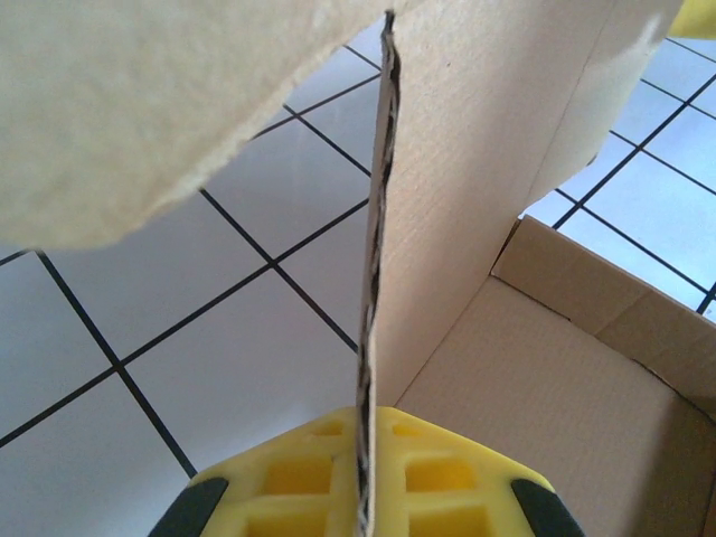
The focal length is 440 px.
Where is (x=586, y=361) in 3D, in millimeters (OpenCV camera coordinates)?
(131, 52, 250)

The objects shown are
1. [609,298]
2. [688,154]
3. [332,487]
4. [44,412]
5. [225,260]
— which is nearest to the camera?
[332,487]

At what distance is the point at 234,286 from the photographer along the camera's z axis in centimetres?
25.9

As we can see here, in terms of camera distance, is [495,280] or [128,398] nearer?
[128,398]

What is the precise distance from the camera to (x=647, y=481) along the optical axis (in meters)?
0.220

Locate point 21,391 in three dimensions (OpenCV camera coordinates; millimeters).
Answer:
(-165, 59, 216)

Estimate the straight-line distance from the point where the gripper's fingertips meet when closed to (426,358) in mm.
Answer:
145

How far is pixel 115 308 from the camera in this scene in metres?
0.244

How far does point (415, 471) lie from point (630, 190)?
342 millimetres

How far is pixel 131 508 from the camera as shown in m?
0.193

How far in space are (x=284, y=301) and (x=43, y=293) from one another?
13.4 cm

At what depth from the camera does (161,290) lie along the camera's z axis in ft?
0.830

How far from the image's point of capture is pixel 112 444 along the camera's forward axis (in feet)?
0.676

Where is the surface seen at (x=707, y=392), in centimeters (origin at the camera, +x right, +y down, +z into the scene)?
(18.9, 6.5, 23.6)

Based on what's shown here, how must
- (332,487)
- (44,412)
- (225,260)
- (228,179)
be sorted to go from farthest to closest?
(228,179)
(225,260)
(44,412)
(332,487)

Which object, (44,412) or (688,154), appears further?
(688,154)

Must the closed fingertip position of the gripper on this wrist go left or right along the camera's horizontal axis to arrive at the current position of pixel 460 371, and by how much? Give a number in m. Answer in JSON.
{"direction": "right", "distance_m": 0.055}

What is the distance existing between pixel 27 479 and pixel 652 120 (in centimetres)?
50.5

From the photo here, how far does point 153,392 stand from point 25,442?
5.8 cm

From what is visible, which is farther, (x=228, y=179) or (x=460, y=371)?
(x=228, y=179)

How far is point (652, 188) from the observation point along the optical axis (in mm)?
338

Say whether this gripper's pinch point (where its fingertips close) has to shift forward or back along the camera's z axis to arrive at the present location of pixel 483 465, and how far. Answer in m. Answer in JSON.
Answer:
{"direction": "back", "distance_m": 0.027}

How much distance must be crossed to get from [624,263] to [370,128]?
206mm

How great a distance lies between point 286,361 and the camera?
0.775ft

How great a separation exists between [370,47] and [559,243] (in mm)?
276

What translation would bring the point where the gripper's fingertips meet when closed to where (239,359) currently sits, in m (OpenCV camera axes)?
(-0.063, 0.013, 0.141)

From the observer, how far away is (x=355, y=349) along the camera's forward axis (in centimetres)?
24.3
